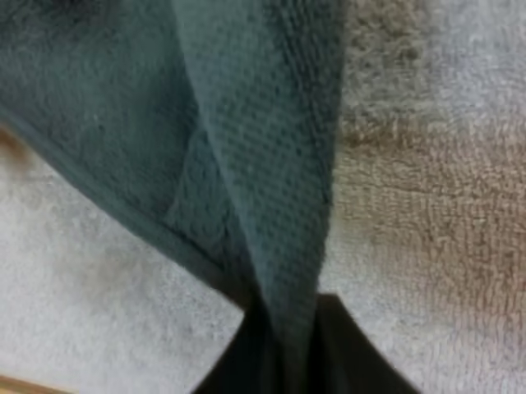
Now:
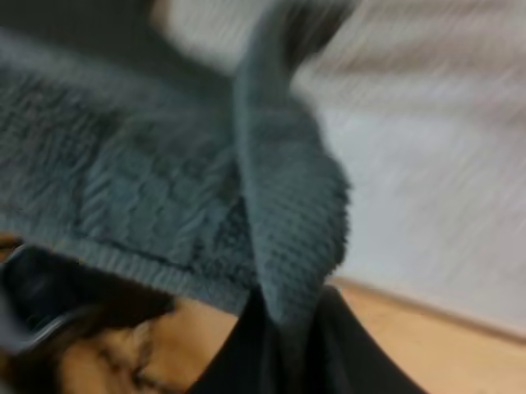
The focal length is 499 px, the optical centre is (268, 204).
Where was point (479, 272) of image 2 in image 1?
[133, 345]
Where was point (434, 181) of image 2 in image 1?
[57, 228]
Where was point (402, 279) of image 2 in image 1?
[54, 363]
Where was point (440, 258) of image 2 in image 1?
[88, 330]
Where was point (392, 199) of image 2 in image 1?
[17, 257]
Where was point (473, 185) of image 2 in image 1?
[102, 230]
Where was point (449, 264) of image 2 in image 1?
[99, 338]
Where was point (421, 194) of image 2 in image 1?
[47, 248]
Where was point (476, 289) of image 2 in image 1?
[135, 366]
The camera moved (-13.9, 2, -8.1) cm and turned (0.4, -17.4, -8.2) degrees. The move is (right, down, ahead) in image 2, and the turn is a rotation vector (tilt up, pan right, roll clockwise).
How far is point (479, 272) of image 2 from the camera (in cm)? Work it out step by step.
Same point in image 1: (133, 345)
Lens distortion: small
Corrected for the turn = (133, 345) rotated by (-0.4, 17.4, 8.2) degrees = (269, 334)
Disparity in x = 269 - 479 = -210 px
Pixels from centre = 269 - 268 = 1 px
Depth = (focal length * move right - pixels from centre * move ahead) / disparity = (499 * (-13.9) - 1 * (-8.1)) / (-210) = (-6936.1 - (-8.1)) / (-210) = -6928 / (-210) = 33.0 cm
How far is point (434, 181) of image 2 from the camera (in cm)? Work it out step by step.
Same point in image 1: (57, 228)
Lens distortion: small
Corrected for the turn = (57, 228) rotated by (-0.4, 17.4, 8.2) degrees = (218, 212)
Disparity in x = 218 - 434 = -216 px
Pixels from centre = 218 - 268 = -50 px
Depth = (focal length * move right - pixels from centre * move ahead) / disparity = (499 * (-13.9) - (-50) * (-8.1)) / (-216) = (-6936.1 - 405) / (-216) = -7341.1 / (-216) = 34.0 cm
